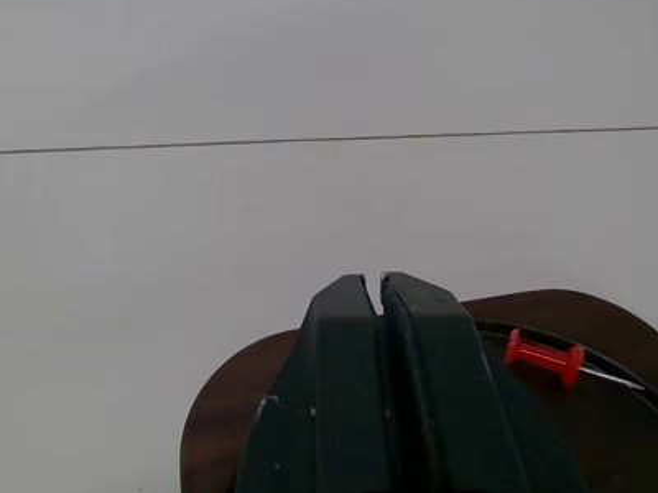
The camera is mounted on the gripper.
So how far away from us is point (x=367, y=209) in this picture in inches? 6.9
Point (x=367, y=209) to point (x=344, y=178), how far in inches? 0.5
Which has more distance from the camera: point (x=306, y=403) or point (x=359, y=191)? point (x=359, y=191)
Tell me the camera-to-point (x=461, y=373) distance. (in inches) 2.6
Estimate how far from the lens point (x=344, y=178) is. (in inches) 7.2
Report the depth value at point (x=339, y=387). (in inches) 2.6
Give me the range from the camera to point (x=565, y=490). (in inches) 2.3
